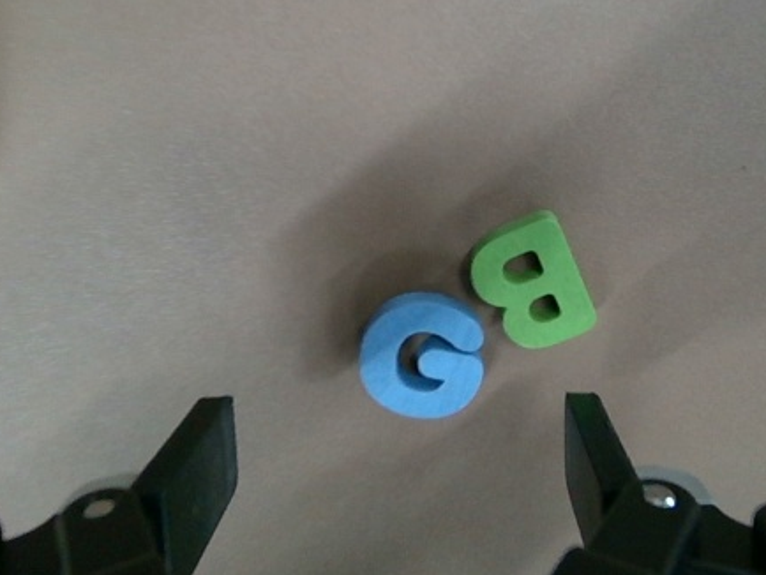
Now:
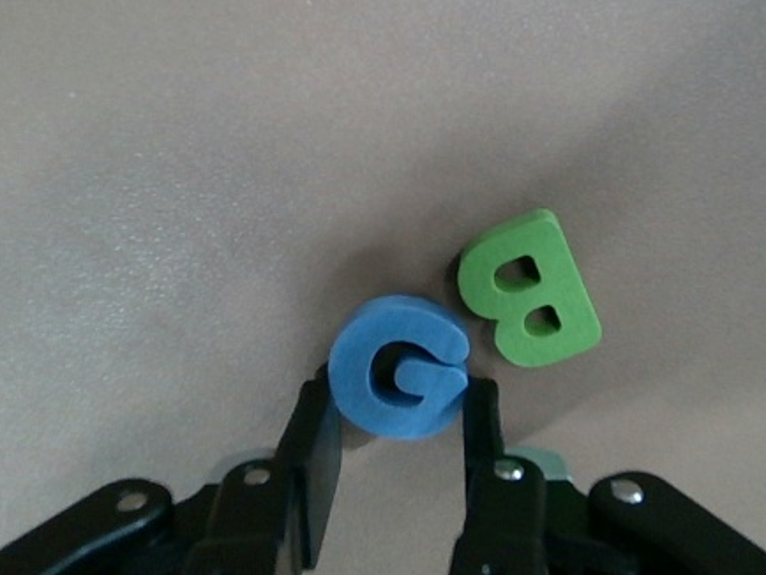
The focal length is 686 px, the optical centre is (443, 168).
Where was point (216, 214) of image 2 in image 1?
[255, 216]
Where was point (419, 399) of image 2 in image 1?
[440, 383]
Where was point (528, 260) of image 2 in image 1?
[532, 255]
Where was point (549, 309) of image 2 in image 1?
[551, 297]
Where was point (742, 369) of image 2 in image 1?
[718, 348]
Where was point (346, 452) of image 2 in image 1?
[371, 426]
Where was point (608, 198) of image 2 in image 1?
[601, 200]
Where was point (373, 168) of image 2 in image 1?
[395, 175]
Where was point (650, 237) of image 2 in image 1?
[638, 233]
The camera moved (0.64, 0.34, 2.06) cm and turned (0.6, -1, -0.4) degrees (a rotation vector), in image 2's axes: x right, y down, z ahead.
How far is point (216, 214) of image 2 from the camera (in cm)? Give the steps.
Same point in image 1: (255, 216)
Lens distortion: small
Without the rotation = (255, 216) rotated by (-0.6, 1, 0.4) degrees = (267, 222)
Disparity in x = 267 − 216 = 51 px
Pixels from centre = 267 − 443 = -176 px
Depth = (focal length × move right − pixels from centre × move ahead) ÷ disparity = (686 × 0.64 − (-176) × 2.06) ÷ 51 = (439.04 − (-362.56)) ÷ 51 = 801.6 ÷ 51 = 15.7 cm
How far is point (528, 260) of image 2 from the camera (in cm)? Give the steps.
Same point in image 1: (532, 255)
Lens distortion: small
Without the rotation = (532, 255) rotated by (-0.6, 1, 0.4) degrees = (544, 263)
Disparity in x = 544 − 528 = 16 px
Pixels from centre = 544 − 443 = 101 px
Depth = (focal length × move right − pixels from centre × move ahead) ÷ disparity = (686 × 0.64 − 101 × 2.06) ÷ 16 = (439.04 − 208.06) ÷ 16 = 230.98 ÷ 16 = 14.4 cm
